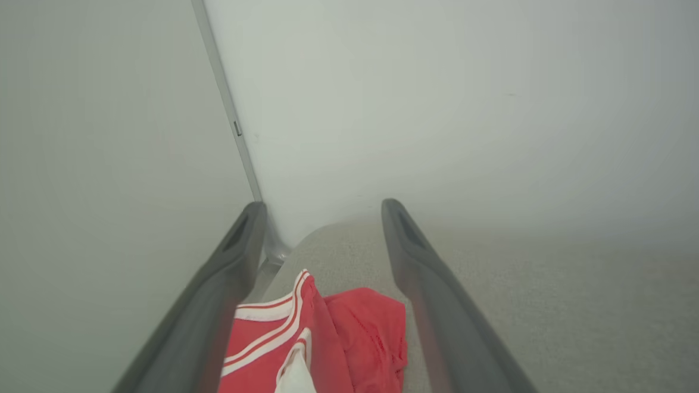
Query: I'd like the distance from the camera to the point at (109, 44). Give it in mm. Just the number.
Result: 398
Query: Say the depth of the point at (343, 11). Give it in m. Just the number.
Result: 0.490
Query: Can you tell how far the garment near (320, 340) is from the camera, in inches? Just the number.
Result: 10.1
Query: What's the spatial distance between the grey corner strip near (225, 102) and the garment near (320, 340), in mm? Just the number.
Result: 552
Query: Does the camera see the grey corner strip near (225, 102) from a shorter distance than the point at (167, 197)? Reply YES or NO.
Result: NO.
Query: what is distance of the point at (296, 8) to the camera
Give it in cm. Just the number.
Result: 51.0
